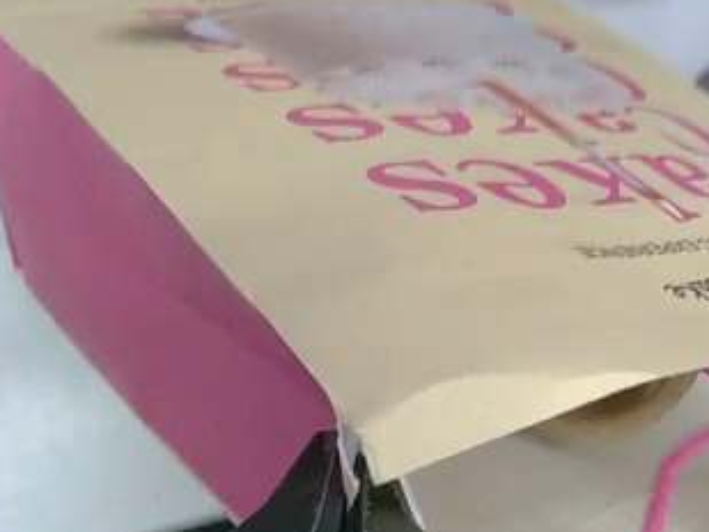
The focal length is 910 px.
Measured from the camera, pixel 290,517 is 4.1 inches away.
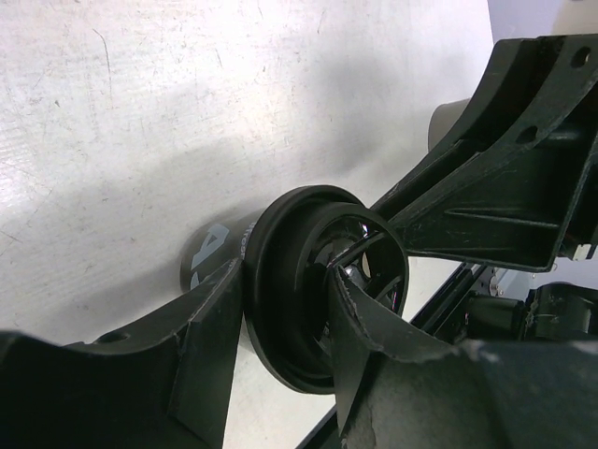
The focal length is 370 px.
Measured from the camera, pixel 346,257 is 6.1 inches away.
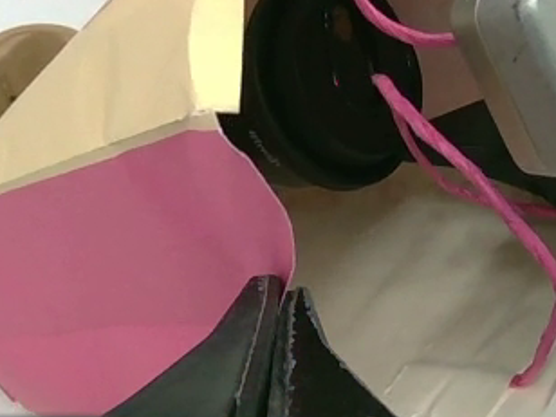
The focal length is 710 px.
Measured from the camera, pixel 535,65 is 4.7 inches away.
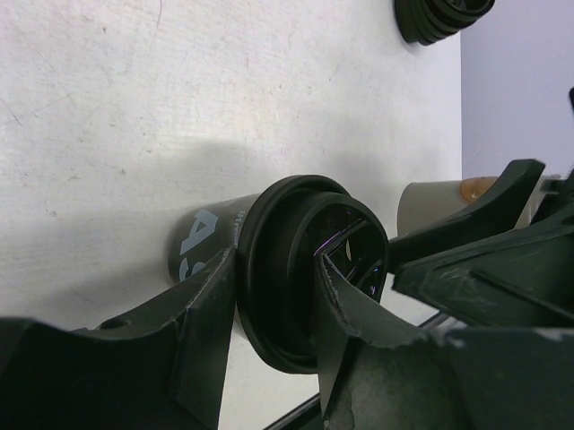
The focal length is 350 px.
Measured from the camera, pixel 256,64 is 10.3 inches away.
